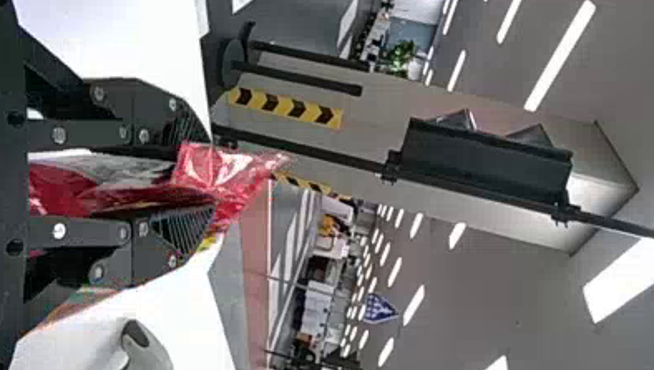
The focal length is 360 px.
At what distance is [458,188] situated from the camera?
1572mm

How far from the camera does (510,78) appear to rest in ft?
15.811

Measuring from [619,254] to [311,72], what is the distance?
8.233 ft

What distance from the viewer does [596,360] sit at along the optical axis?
2.195 metres

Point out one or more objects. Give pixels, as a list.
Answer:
- crumpled red bag [218, 171]

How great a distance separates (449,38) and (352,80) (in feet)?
29.495

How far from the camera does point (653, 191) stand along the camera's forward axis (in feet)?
6.800

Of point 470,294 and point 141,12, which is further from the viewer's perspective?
point 470,294

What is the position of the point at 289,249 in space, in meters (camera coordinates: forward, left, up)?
(7.050, 0.727, -1.266)

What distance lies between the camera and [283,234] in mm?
5904

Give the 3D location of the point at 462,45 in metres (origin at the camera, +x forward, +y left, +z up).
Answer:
(8.392, -3.183, 3.286)

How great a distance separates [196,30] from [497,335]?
393.4 centimetres

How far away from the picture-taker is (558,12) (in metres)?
3.888

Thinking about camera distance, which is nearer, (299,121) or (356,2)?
(299,121)

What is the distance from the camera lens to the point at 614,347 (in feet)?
6.808

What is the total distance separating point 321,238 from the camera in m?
10.715

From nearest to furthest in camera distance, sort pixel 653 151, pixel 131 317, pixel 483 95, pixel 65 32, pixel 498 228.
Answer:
pixel 65 32 < pixel 131 317 < pixel 653 151 < pixel 498 228 < pixel 483 95

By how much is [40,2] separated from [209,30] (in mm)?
1933
